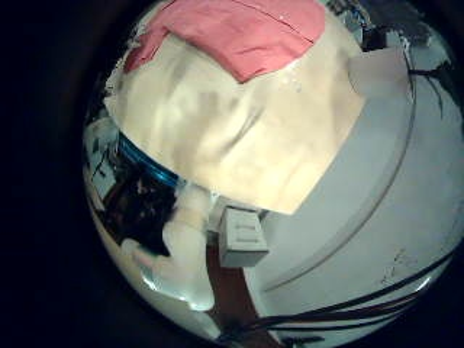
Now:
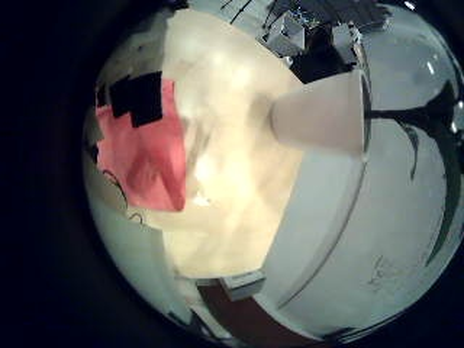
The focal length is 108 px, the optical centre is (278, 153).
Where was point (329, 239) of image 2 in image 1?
[356, 220]
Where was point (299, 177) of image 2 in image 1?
[340, 153]
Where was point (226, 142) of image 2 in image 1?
[322, 61]
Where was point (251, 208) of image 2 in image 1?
[322, 120]
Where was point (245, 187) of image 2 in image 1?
[324, 98]
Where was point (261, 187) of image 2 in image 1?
[333, 108]
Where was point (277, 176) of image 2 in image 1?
[344, 107]
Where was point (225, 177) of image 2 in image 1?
[315, 81]
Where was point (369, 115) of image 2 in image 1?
[407, 71]
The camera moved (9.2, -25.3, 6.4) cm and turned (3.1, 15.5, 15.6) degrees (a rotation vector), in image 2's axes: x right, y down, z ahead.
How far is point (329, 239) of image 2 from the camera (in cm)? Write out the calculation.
In image 1: (356, 220)
Lens distortion: too large to triangulate
Estimated depth: about 56.4 cm
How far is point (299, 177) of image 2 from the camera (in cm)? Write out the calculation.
In image 1: (340, 153)
Lens distortion: too large to triangulate
Estimated depth: about 86.2 cm
